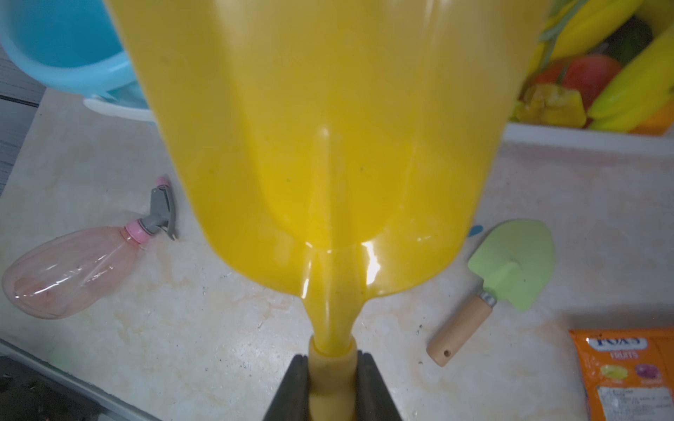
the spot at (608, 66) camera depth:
20.1 cm
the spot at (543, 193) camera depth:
27.2 cm
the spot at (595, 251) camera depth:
25.6 cm
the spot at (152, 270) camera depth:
33.9 cm
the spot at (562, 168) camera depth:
27.2 cm
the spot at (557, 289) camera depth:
25.6 cm
